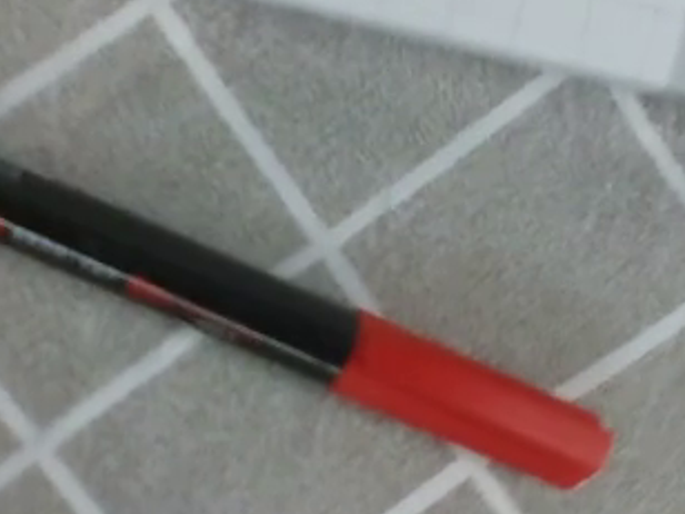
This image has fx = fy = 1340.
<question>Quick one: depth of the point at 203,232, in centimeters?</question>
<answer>Around 18 centimeters.</answer>
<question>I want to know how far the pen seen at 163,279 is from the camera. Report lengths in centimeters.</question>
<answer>Approximately 17 centimeters.</answer>
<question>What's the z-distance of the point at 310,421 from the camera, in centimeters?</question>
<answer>The point at 310,421 sits about 18 centimeters away.</answer>
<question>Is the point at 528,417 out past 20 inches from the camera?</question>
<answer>nope</answer>
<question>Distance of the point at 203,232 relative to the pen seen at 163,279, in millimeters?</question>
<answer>roughly 11 millimeters</answer>
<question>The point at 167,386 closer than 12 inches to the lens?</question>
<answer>yep</answer>
